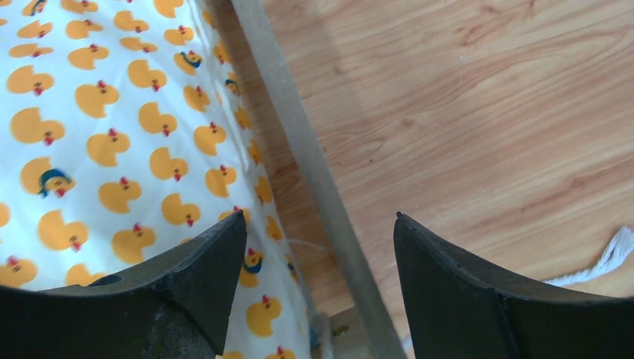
Which sits further from the lens, the surface at x=277, y=161 or the surface at x=69, y=117? Tell me briefly. -> The surface at x=277, y=161 sits farther back.
Which is more close to camera, the surface at x=94, y=63 or the surface at x=605, y=60? Tell me briefly. -> The surface at x=94, y=63 is closer.
The surface at x=128, y=248 and the surface at x=432, y=218: which is further from the camera? Tell me briefly. -> The surface at x=432, y=218, I'd say.
how about the surface at x=300, y=78, is it farther than 10 centimetres from the camera
Reply YES or NO. -> YES.
